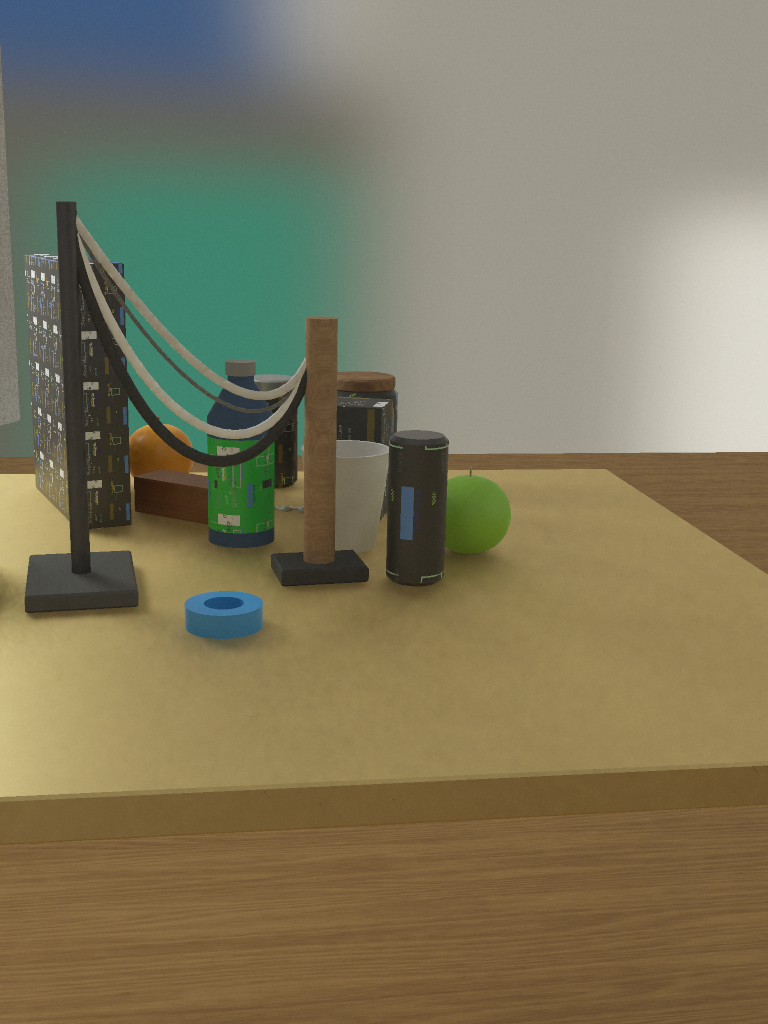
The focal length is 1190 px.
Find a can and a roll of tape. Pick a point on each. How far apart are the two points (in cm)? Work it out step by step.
Can: pixel (416, 507), depth ≈ 104.4 cm
Roll of tape: pixel (223, 614), depth ≈ 92.3 cm
Offset in the image plane ≈ 17.5 cm
Depth offset = 104.4 − 92.3 = 12.1 cm
Distance = √(offset in the image plane² + depth offset²) = √(17.5² + 12.1²) = 21.3 cm
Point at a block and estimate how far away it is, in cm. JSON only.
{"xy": [172, 495], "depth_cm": 127.3}
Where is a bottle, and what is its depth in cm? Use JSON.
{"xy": [246, 482], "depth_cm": 115.8}
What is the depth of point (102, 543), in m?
1.18
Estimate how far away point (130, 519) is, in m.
1.25
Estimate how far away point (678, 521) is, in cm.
131.7
